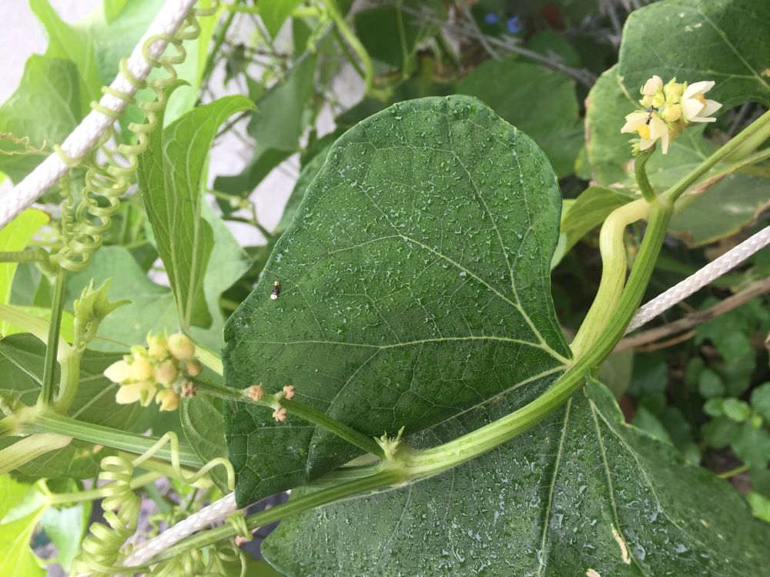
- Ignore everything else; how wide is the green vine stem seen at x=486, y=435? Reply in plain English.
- It measures about 0.5 centimetres.
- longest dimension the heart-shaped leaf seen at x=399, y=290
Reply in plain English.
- I'd put the heart-shaped leaf seen at x=399, y=290 at 9.9 centimetres.
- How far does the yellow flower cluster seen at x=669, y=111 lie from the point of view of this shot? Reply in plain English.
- Its depth is about 14.9 centimetres.
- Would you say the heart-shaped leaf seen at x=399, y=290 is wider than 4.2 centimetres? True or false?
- true
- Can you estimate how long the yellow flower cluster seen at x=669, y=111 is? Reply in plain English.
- Roughly 2.0 centimetres.
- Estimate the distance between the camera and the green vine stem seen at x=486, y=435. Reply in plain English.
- It's 16.5 centimetres away.
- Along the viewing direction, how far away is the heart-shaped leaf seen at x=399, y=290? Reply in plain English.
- Roughly 16.9 centimetres.
